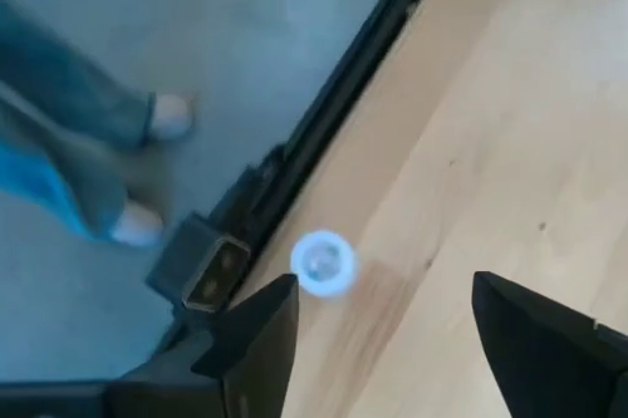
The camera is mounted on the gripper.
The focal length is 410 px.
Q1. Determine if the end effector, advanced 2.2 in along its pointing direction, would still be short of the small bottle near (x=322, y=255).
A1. Yes

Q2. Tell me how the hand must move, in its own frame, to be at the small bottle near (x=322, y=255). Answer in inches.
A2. left 0.9, down 1.2 and forward 3.5

